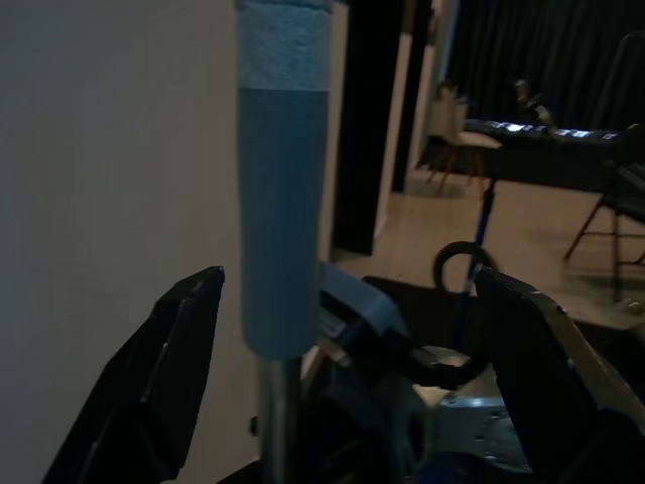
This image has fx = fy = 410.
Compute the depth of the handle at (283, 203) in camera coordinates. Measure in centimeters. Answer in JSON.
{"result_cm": 9.1}
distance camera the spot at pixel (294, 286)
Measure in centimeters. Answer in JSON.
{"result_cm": 10.0}
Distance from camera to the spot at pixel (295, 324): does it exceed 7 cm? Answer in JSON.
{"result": true}
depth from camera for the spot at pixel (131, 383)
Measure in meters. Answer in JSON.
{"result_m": 0.066}
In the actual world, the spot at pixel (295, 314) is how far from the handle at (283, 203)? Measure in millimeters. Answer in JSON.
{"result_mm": 29}
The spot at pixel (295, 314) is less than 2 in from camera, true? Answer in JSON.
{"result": false}
